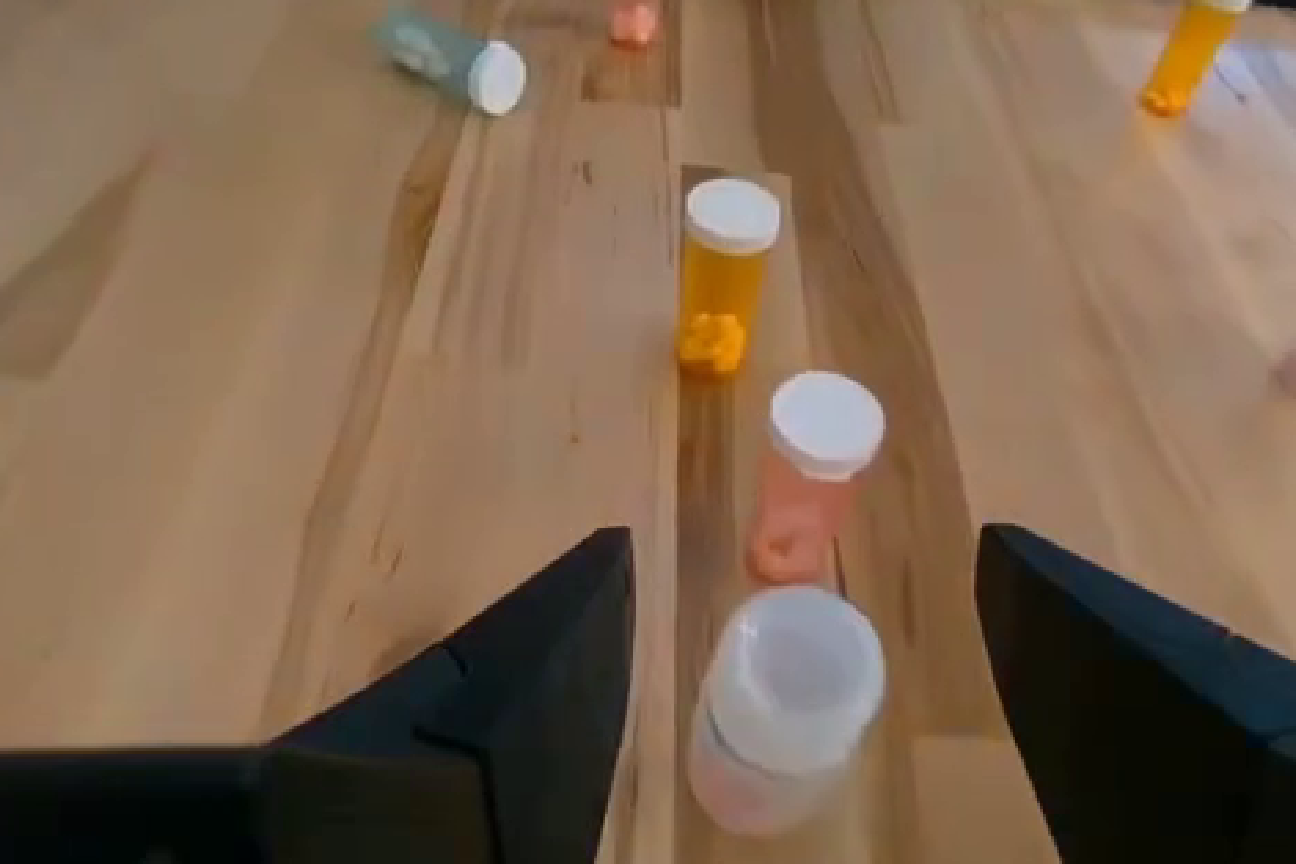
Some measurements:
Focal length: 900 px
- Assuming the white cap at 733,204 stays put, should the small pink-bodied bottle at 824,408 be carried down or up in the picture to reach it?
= up
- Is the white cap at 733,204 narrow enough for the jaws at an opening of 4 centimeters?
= yep
